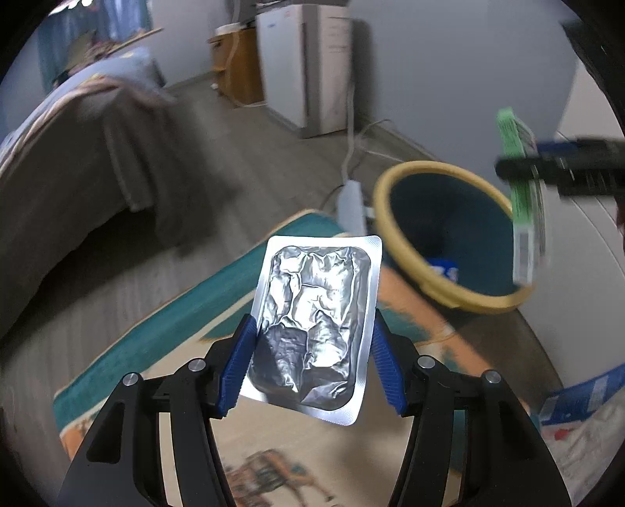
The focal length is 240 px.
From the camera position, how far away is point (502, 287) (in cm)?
29.0

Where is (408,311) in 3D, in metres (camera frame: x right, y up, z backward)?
(0.095, -0.053, -0.223)

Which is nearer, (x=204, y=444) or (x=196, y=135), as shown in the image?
(x=204, y=444)

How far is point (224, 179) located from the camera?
2.445 ft

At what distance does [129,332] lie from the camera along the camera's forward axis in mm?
211

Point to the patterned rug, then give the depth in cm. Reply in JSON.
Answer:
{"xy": [195, 289], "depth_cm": 23.8}

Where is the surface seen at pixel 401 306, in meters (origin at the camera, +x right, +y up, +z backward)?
(0.089, -0.049, -0.227)

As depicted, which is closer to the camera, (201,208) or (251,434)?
(251,434)

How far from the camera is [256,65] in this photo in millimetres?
1015

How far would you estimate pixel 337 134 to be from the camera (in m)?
0.91

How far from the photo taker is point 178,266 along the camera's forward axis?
0.55 m

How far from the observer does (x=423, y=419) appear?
0.05 m

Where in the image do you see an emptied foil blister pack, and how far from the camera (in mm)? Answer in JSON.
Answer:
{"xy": [312, 323], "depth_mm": 111}

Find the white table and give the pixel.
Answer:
(579,249)

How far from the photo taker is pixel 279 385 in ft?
0.34

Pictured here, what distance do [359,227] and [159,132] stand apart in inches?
23.08

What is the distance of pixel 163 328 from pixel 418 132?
87.8 centimetres

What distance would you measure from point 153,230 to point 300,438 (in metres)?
0.71

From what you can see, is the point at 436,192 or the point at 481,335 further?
the point at 481,335

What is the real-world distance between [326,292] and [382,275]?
0.15 metres
